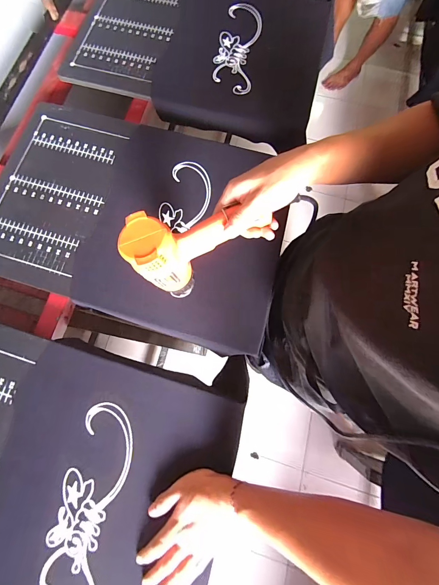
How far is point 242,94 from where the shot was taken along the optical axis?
63.3 cm

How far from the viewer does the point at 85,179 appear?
56.9cm

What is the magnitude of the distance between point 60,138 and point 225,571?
178.8cm

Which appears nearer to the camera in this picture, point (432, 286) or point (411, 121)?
point (432, 286)

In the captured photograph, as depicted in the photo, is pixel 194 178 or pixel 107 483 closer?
pixel 107 483

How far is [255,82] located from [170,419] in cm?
72.4

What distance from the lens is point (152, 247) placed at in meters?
0.324

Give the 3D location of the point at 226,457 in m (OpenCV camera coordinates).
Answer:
(0.004, 0.243, 0.519)

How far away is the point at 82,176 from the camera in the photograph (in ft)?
1.864

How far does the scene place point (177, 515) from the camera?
0.491 m

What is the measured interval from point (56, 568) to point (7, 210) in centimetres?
60.0

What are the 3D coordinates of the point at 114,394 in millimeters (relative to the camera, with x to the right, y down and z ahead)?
(-182, 164, 527)

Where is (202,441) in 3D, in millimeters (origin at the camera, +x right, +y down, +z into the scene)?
(-33, 225, 526)

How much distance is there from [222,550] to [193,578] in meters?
1.279

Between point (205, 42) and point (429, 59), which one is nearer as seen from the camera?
point (205, 42)

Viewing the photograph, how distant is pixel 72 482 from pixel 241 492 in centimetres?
26.5

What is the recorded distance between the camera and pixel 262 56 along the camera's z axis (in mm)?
650

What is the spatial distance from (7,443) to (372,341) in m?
0.566

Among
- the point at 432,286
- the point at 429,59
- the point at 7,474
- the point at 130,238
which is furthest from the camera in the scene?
the point at 429,59

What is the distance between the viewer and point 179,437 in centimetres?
52.8

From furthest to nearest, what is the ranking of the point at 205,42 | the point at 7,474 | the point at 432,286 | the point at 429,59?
the point at 429,59, the point at 205,42, the point at 7,474, the point at 432,286

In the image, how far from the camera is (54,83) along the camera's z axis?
64.2 centimetres

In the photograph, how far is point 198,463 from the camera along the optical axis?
20.57 inches
